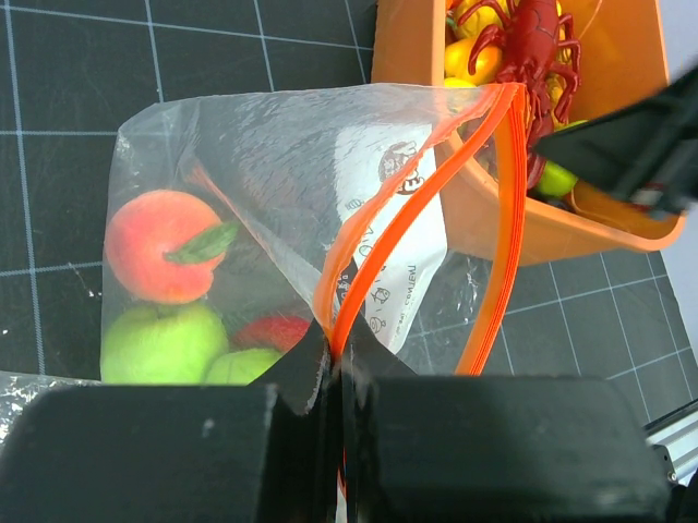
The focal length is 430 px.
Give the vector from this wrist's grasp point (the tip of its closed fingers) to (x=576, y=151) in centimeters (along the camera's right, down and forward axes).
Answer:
(16.1, -9.6, 14.7)

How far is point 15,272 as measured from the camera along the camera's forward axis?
30.0 cm

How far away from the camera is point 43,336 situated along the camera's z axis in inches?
11.78

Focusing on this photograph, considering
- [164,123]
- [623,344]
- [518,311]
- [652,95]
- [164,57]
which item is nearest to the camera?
[652,95]

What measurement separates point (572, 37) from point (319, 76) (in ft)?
0.958

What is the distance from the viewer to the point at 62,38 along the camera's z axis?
34.9 cm

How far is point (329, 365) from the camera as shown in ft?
0.334

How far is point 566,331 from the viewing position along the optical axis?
1.701 feet

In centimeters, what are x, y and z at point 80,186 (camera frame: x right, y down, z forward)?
(-21.0, -6.0, 33.0)

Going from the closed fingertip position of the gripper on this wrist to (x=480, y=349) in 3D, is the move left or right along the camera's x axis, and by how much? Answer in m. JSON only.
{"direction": "right", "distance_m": 0.062}

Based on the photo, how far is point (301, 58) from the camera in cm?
44.3

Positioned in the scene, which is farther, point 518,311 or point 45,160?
point 518,311

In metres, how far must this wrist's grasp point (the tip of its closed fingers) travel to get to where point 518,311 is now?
0.398

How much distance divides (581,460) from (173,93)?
0.422 m

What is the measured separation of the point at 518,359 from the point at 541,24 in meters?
0.346

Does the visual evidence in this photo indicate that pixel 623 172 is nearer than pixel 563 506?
No

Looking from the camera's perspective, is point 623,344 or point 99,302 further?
point 623,344

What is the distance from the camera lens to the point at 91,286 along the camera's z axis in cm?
31.9

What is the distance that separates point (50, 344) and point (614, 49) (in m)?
0.638

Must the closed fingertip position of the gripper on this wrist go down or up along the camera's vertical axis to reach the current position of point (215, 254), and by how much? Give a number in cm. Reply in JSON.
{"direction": "up", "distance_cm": 2.4}

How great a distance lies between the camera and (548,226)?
314 mm

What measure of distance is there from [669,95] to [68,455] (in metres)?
0.325

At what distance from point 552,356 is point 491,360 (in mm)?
95

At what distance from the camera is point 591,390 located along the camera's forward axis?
3.4 cm

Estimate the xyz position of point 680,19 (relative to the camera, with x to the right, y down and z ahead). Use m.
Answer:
(0.490, -0.364, 0.632)

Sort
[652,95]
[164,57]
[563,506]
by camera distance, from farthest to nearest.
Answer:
1. [164,57]
2. [652,95]
3. [563,506]

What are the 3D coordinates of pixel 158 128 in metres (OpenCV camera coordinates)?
(-0.156, -0.111, 0.347)
